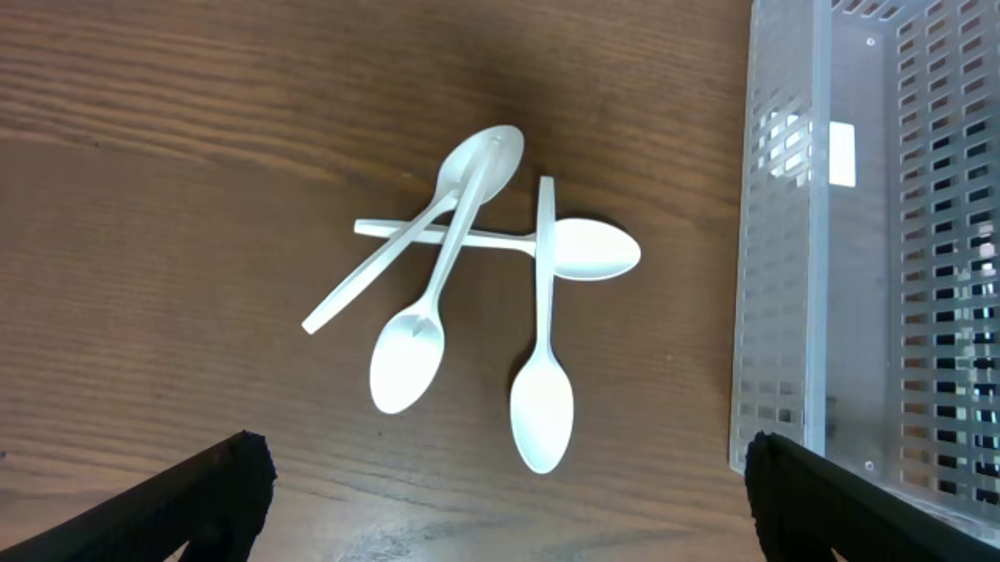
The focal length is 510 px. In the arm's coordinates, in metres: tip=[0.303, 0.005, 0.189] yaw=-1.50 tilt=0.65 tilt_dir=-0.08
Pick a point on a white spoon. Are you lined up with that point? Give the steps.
White spoon: at (539, 392)
Where the gripper would land if it went straight down: (459, 404)
Gap right in the image ≈ 0.044 m
Gap up in the image ≈ 0.007 m
Image right, in the arm's axes = (cos(yaw), sin(yaw)) = (cos(-1.50), sin(-1.50)) = (0.071, -0.997)
Image up, in the arm's axes = (-sin(yaw), cos(yaw)) = (0.997, 0.071)
Move = gap right × image right + gap up × image up = 0.044 × (0.071, -0.997) + 0.007 × (0.997, 0.071) = (0.010, -0.043) m
New position = tip + move = (0.303, 0.005) + (0.010, -0.043) = (0.313, -0.038) m
Distance to move = √(0.010² + (-0.043)²) = 0.044 m
Lined up (within 0.02 m)? 0.044 ≥ 0.02, so no
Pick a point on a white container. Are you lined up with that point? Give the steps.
White container: at (866, 359)
Where the gripper would land if it went straight down: (459, 404)
Gap right in the image ≈ 0.256 m
Gap up in the image ≈ 0.028 m
Image right, in the arm's axes = (cos(yaw), sin(yaw)) = (cos(-1.50), sin(-1.50)) = (0.071, -0.997)
Image up, in the arm's axes = (-sin(yaw), cos(yaw)) = (0.997, 0.071)
Move = gap right × image right + gap up × image up = 0.256 × (0.071, -0.997) + 0.028 × (0.997, 0.071) = (0.046, -0.253) m
New position = tip + move = (0.303, 0.005) + (0.046, -0.253) = (0.349, -0.248) m
Distance to move = √(0.046² + (-0.253)²) = 0.257 m
Lined up (within 0.02 m)? 0.257 ≥ 0.02, so no
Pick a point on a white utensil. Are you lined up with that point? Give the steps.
White utensil: at (599, 252)
Where the gripper would land if it went straight down: (459, 404)
Gap right in the image ≈ 0.079 m
Gap up in the image ≈ 0.089 m
Image right, in the arm's axes = (cos(yaw), sin(yaw)) = (cos(-1.50), sin(-1.50)) = (0.071, -0.997)
Image up, in the arm's axes = (-sin(yaw), cos(yaw)) = (0.997, 0.071)
Move = gap right × image right + gap up × image up = 0.079 × (0.071, -0.997) + 0.089 × (0.997, 0.071) = (0.094, -0.072) m
New position = tip + move = (0.303, 0.005) + (0.094, -0.072) = (0.397, -0.067) m
Distance to move = √(0.094² + (-0.072)²) = 0.118 m
Lined up (within 0.02 m)? 0.118 ≥ 0.02, so no
